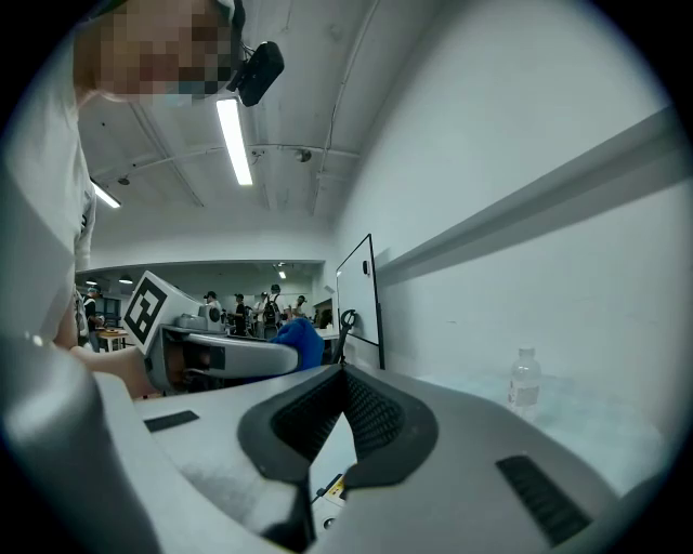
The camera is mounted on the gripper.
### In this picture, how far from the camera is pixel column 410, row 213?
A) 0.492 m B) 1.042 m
B)

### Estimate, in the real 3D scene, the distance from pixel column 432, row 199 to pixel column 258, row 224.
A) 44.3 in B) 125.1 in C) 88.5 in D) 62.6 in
B)

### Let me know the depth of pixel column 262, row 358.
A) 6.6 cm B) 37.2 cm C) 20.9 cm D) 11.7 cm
D)

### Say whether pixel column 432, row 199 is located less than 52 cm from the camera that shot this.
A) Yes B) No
B)

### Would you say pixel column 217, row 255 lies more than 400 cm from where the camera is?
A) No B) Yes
A)

